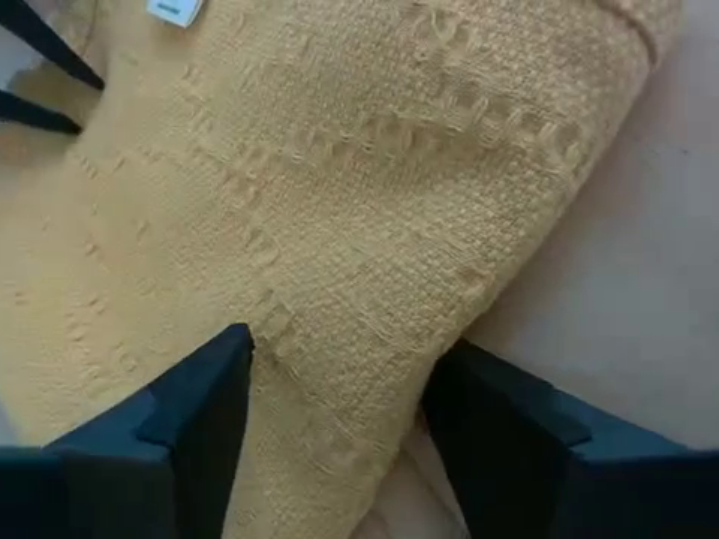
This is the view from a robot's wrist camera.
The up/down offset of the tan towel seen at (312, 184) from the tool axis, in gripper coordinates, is 3.5cm up.
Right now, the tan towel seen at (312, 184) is 3.9cm from the gripper tips.
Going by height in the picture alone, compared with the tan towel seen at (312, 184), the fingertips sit lower.
